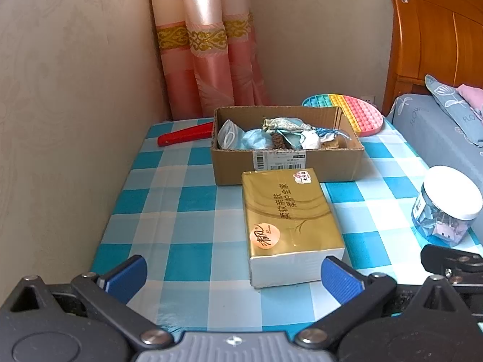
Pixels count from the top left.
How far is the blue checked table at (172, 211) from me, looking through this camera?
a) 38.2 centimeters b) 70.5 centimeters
a) 38.2 centimeters

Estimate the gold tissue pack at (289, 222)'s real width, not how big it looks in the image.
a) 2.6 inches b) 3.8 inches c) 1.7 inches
b) 3.8 inches

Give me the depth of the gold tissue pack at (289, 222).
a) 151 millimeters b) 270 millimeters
b) 270 millimeters

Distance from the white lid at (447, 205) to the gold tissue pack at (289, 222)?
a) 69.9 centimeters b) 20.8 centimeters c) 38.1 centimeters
b) 20.8 centimeters

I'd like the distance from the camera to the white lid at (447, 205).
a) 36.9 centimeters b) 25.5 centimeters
b) 25.5 centimeters

